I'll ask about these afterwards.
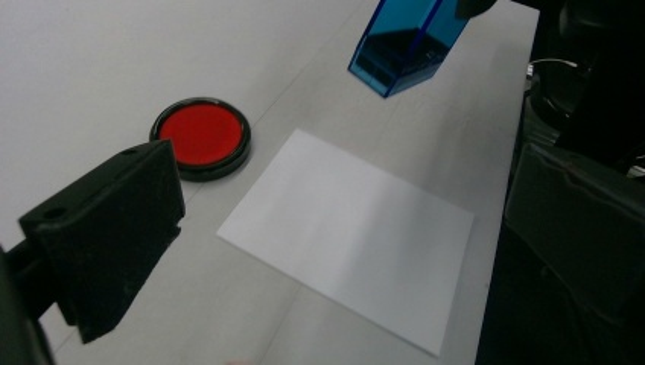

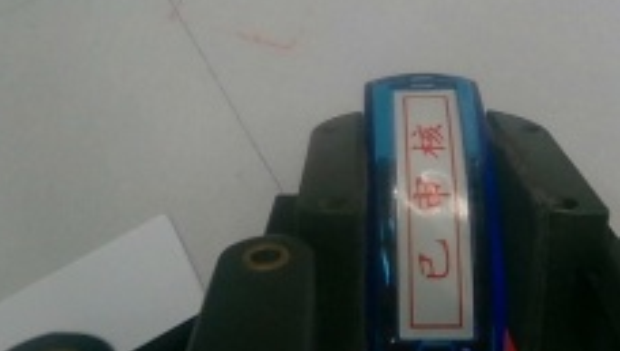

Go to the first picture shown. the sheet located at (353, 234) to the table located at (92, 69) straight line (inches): 9.9
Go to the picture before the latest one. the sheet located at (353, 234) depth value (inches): 8.7
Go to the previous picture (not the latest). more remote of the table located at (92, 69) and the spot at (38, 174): table located at (92, 69)
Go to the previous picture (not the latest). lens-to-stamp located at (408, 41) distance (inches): 4.8
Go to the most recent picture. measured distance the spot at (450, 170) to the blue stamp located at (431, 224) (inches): 0.3
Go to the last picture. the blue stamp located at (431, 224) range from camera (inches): 3.3
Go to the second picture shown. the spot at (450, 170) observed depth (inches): 3.3
